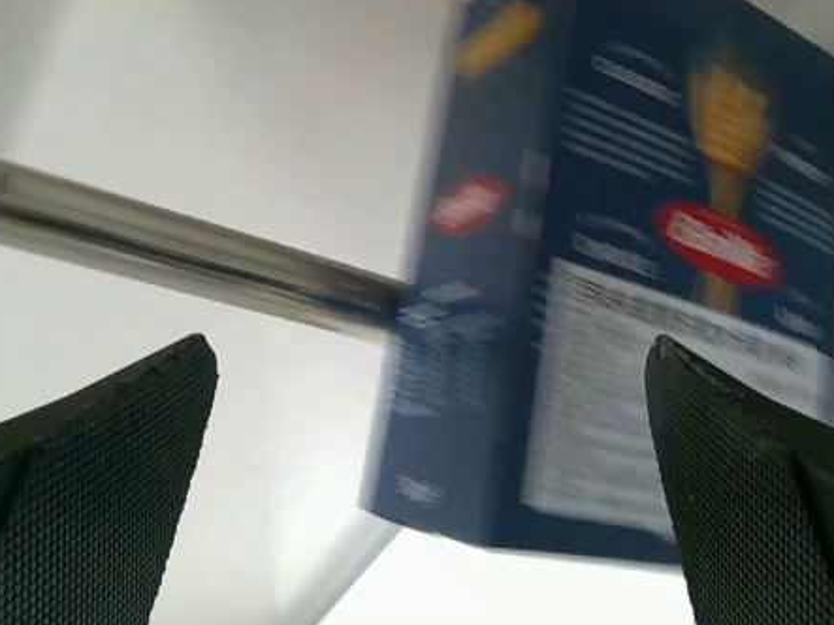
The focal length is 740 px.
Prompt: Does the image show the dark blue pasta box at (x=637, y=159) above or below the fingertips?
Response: Above.

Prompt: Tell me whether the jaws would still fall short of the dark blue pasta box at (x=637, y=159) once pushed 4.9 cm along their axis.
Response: Yes.

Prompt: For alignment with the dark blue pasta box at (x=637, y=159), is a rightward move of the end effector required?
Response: Yes.

